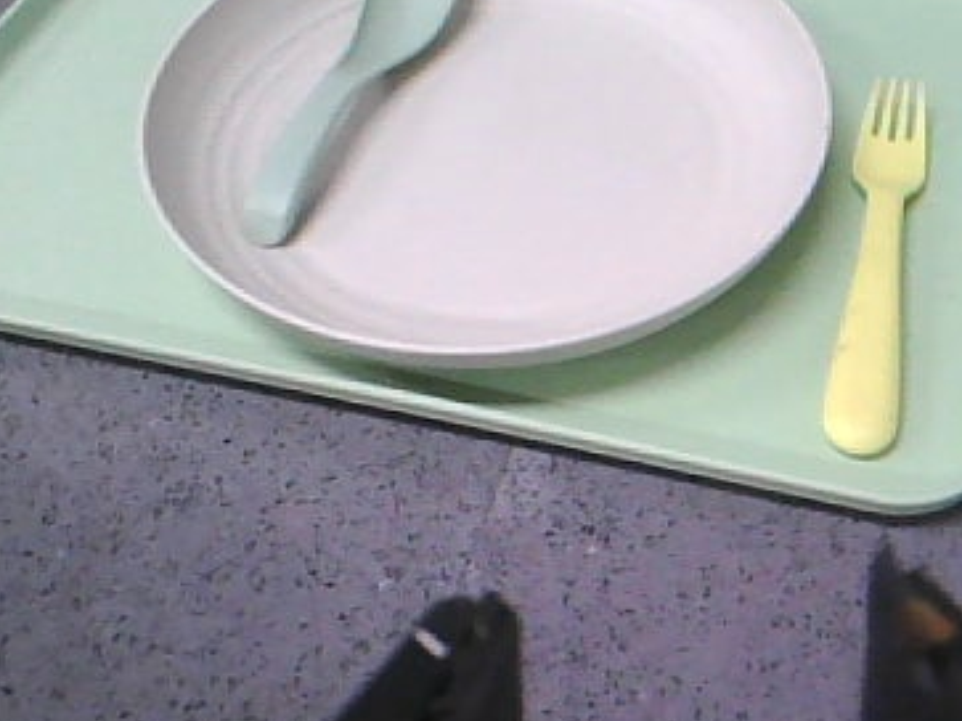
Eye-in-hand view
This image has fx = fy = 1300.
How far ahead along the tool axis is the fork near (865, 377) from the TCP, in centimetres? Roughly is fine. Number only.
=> 26
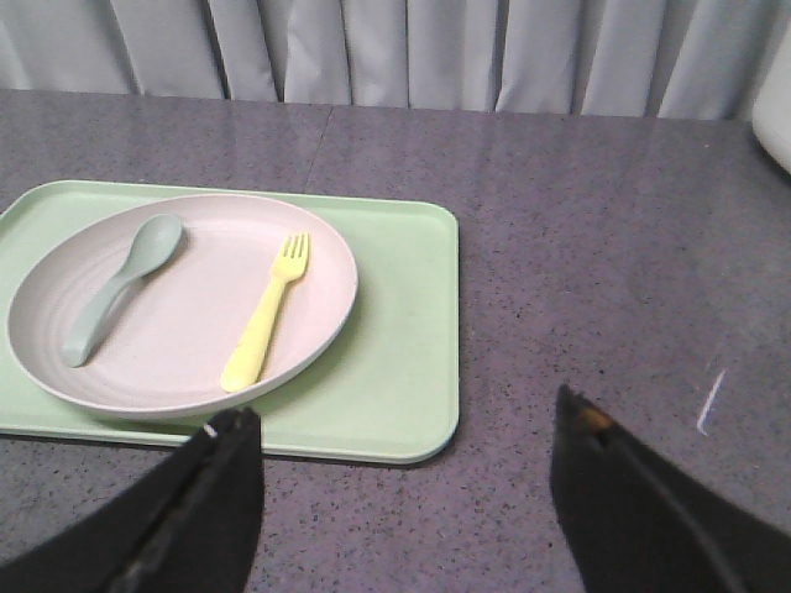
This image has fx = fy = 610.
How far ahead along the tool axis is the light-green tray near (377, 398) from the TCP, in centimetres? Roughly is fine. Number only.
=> 23
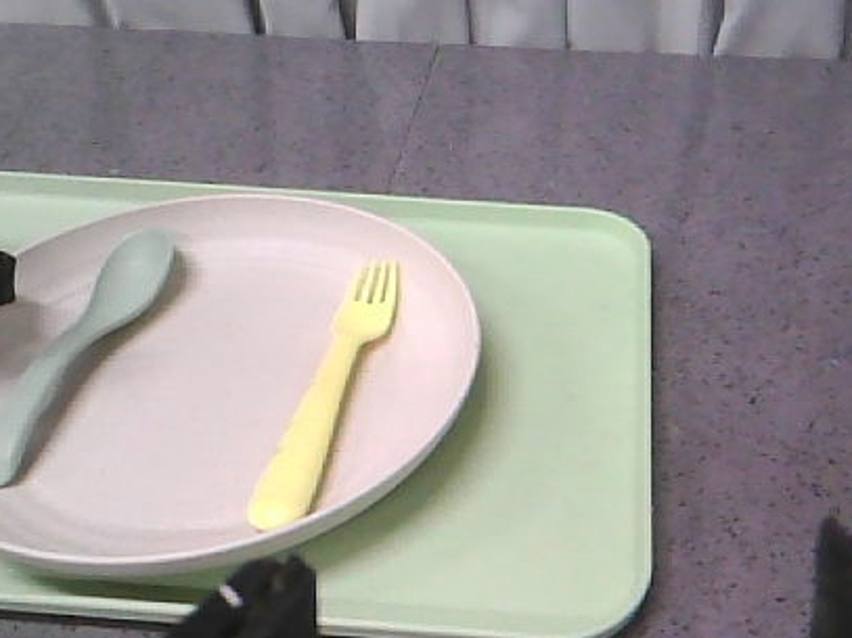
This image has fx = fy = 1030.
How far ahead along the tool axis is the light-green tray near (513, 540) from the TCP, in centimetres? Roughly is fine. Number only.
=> 23
